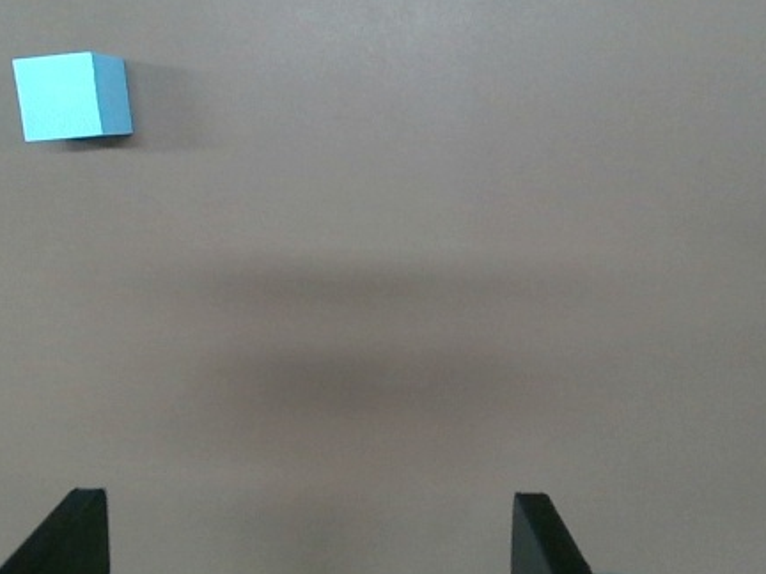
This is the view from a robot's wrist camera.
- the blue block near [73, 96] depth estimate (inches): 20
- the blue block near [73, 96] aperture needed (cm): 8
